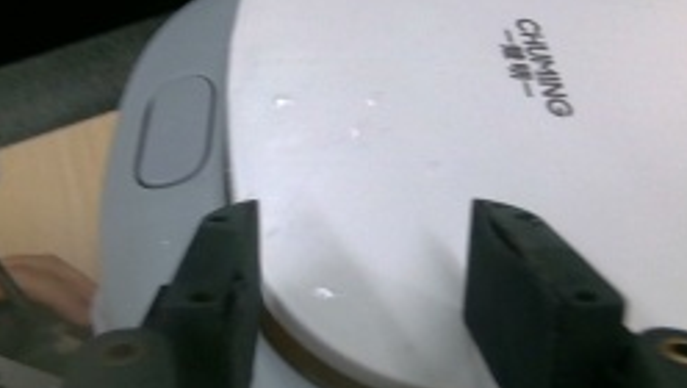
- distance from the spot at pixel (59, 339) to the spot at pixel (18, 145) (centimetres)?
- 27.7 centimetres
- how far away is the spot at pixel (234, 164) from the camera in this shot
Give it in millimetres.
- 139 millimetres
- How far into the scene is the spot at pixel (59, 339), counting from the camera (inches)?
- 11.7 inches
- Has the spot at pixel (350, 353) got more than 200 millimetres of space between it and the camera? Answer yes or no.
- no
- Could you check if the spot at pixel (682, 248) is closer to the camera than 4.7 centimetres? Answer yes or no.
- no
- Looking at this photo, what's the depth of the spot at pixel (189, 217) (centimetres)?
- 14.6 centimetres
